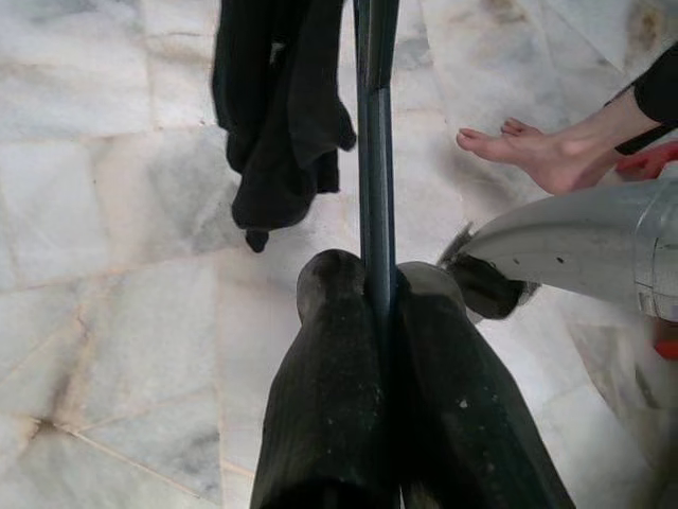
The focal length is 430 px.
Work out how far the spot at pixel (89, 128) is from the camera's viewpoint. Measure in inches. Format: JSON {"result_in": 29.7}
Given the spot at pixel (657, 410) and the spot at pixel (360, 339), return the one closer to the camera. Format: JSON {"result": "spot at pixel (360, 339)"}
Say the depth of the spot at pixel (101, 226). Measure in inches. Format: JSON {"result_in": 28.5}
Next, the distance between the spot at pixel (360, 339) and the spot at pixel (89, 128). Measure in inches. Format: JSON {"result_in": 33.7}
